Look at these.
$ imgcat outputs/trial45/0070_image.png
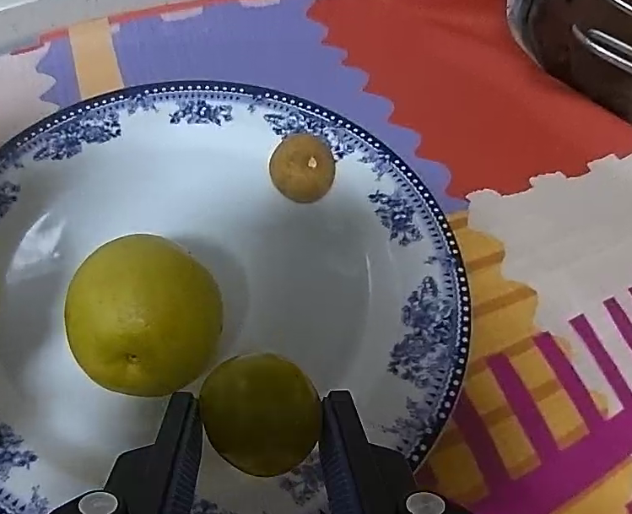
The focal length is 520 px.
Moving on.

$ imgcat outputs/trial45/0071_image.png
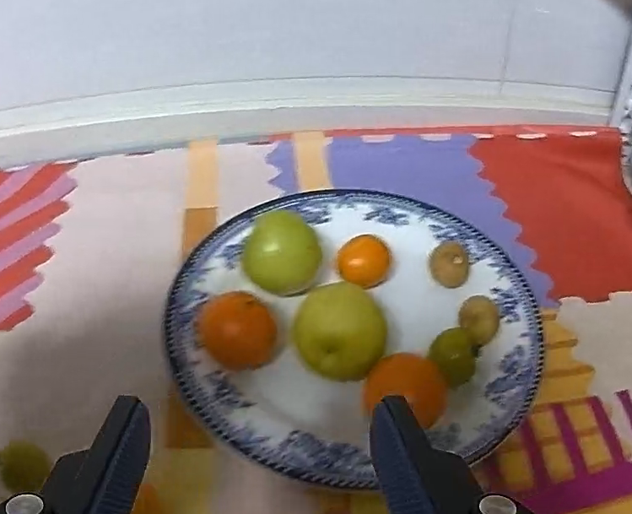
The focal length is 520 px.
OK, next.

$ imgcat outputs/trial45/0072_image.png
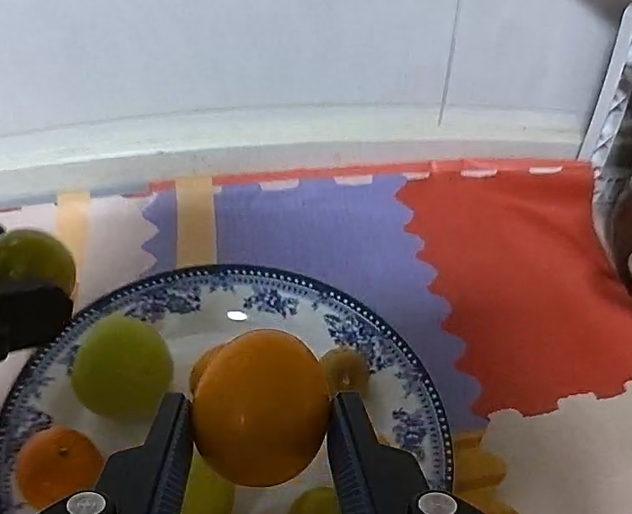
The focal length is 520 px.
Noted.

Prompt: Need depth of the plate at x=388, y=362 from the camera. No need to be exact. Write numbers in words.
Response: Twenty-six centimetres

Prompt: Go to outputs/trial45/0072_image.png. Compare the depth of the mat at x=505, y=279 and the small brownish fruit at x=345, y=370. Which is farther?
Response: The mat

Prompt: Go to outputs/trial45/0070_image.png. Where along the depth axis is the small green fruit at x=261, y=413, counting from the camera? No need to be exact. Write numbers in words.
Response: Eleven centimetres

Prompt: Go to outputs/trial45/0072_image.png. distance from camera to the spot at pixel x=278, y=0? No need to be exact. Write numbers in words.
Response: Twenty-nine centimetres

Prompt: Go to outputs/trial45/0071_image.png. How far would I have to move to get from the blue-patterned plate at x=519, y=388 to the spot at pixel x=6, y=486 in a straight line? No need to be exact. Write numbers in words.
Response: Twenty-six centimetres

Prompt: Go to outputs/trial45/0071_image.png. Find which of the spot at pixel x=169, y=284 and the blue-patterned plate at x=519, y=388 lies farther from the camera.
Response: The spot at pixel x=169, y=284

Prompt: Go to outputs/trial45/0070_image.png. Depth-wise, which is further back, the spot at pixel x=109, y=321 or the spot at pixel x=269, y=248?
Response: The spot at pixel x=269, y=248

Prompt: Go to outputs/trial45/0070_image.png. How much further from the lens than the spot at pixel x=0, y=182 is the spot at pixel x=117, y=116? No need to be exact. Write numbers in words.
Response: Three centimetres

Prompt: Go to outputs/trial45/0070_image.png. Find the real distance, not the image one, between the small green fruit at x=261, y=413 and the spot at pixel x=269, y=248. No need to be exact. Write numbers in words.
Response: Ten centimetres

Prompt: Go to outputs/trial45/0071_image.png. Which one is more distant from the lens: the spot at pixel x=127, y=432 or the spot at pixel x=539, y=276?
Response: The spot at pixel x=539, y=276

